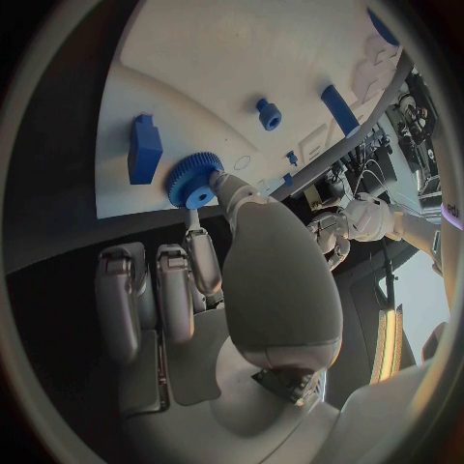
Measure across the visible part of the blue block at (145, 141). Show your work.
Actual size ≈ 3.2 cm
Endpoints: (145, 114), (145, 184)
Apparent size = 184 − 114 = 70 px
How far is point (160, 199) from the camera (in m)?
0.133
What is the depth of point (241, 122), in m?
0.080
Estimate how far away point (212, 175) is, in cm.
11.5
